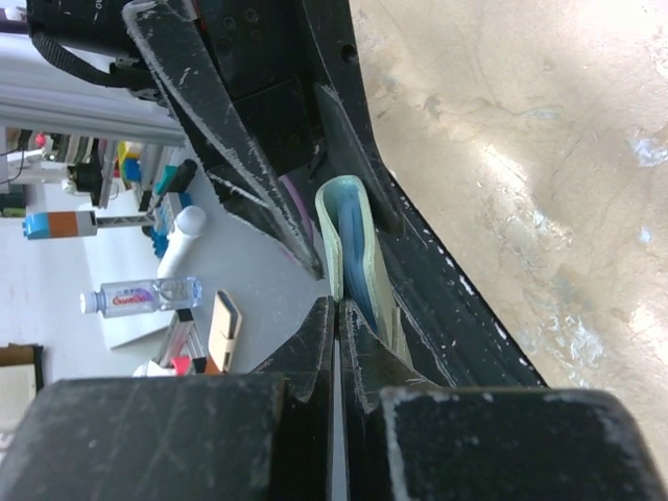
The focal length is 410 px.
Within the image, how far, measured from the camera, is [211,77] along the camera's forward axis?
158 mm

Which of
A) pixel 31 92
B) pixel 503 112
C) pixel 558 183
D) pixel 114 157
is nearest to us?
pixel 558 183

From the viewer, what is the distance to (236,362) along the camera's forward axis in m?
0.63

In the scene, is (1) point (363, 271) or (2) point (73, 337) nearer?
(1) point (363, 271)

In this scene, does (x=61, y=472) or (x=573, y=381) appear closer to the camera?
(x=61, y=472)

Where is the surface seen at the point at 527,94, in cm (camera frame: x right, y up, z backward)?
(12.7, 11.2, -28.0)

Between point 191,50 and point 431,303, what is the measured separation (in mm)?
264

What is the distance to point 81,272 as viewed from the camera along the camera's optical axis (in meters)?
2.55

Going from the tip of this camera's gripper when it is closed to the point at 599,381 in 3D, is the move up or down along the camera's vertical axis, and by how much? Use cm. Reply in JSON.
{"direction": "down", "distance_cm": 6.1}

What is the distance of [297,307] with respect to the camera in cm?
49.6

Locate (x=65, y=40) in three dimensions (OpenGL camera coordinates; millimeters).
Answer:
(-140, 110, -205)

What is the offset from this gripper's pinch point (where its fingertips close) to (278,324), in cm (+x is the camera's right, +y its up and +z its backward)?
(-8.2, -6.9, -38.3)

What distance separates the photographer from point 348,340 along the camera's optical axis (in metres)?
0.10

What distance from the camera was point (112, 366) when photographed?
7.874 feet

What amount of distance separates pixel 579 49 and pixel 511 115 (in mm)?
54

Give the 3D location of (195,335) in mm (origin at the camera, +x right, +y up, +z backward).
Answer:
(-274, -147, -764)

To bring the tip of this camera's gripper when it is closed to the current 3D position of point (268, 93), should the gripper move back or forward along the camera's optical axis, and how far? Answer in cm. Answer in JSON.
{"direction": "forward", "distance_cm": 4.3}

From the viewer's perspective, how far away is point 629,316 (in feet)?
0.79

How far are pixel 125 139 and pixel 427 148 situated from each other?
580 millimetres

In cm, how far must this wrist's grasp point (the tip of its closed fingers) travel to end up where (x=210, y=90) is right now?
9.7

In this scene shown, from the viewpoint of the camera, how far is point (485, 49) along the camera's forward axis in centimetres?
30.1

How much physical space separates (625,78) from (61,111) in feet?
2.29

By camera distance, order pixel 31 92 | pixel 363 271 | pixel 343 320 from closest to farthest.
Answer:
pixel 343 320 → pixel 363 271 → pixel 31 92

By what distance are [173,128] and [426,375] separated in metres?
0.63

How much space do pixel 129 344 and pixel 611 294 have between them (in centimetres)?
272.6

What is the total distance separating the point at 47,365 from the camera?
2.25m

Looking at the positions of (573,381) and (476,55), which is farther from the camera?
(476,55)
